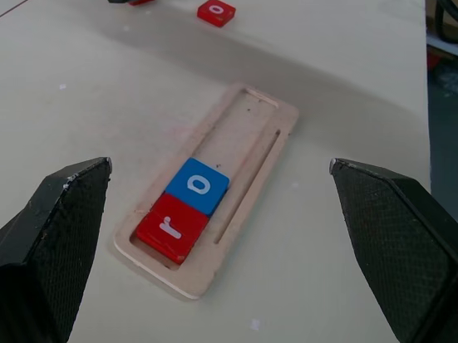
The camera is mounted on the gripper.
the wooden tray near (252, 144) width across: 5.9 cm
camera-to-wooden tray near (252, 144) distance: 22.8 cm
